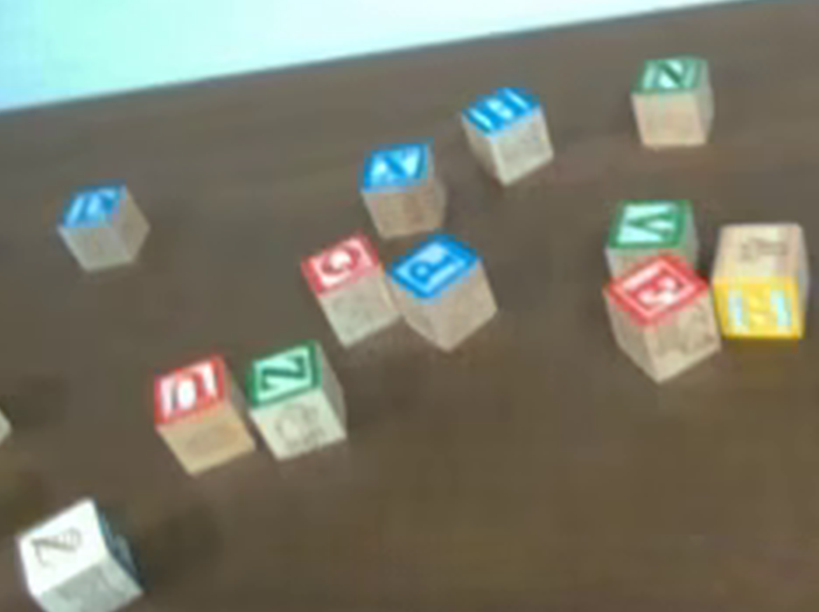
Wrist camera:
- Is the gripper opening of 6 cm too narrow to fit around the yellow cube at [757, 274]? Format: JSON
- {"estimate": false}
- In camera-relative terms, what left/right, up/down and forward/back movement carries the yellow cube at [757, 274] to the position of the red-lettered cube at [656, 299]? [cm] Use signs: + is right and down and forward. Format: JSON
- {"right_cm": -3.7, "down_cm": 0.9, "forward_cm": 0.4}
- I need to know whether the red-lettered cube at [656, 299] is too wide for fingers that open to 7 cm. Is it? Format: JSON
- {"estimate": false}
